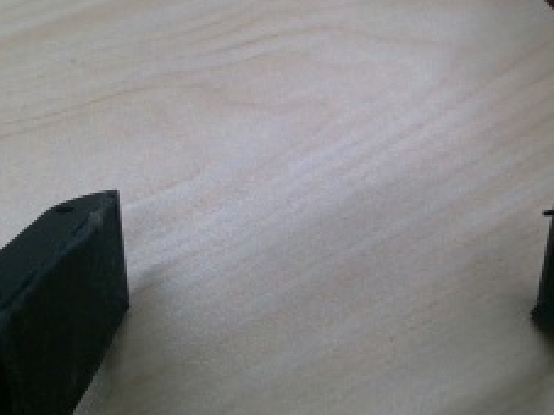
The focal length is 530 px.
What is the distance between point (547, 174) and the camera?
4.53 inches

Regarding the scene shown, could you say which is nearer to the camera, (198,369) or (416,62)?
(198,369)

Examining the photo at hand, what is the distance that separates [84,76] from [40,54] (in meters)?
0.014

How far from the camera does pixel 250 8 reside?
0.139 meters

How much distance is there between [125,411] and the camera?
9.6cm

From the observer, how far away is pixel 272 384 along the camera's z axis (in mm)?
97

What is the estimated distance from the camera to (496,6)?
0.138 m

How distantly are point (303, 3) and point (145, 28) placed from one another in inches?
1.65

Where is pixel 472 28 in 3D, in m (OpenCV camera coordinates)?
(0.051, -0.047, 0.135)

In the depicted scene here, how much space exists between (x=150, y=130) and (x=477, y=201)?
0.075 m

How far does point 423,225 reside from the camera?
110 mm

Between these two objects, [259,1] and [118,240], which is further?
[259,1]

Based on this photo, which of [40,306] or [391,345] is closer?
[40,306]

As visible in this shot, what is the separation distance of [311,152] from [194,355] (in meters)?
0.050

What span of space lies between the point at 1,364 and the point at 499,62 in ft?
0.404

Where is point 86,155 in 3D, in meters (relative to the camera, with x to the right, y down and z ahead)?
(-0.043, -0.012, 0.120)

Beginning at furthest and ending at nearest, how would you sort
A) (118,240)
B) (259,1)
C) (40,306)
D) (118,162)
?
(259,1) > (118,162) > (118,240) > (40,306)

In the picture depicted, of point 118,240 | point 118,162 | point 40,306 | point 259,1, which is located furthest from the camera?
point 259,1

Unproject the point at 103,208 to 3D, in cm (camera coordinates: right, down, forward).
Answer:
(-2.8, 0.0, 8.6)

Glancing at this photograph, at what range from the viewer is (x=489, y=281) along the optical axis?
104mm

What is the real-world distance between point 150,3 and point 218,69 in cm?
3.0

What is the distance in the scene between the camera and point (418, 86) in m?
0.127

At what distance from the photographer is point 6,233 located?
4.40 inches
